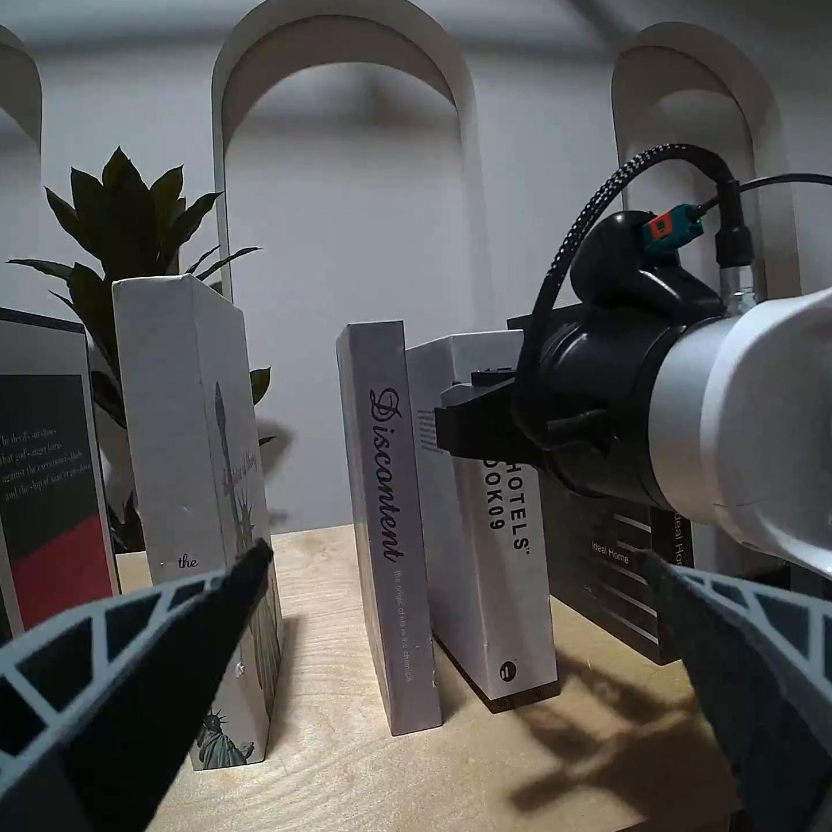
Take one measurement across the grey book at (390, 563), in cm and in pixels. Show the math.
Actual span ≈ 23.9 cm
Opposite edges: (368, 322), (407, 732)
Apparent span = √((407 - 368)² + (732 - 322)²) = 412 px
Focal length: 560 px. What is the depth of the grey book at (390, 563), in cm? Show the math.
Depth = focal length · actual span / apparent span = 560 · 23.9 / 412 = 32.5 cm
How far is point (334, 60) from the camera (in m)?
1.756
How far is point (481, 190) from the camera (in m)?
1.743
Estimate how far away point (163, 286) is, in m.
0.268
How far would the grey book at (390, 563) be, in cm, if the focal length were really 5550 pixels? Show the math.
Depth = focal length · actual span / apparent span = 5550 · 23.9 / 412 = 322.0 cm
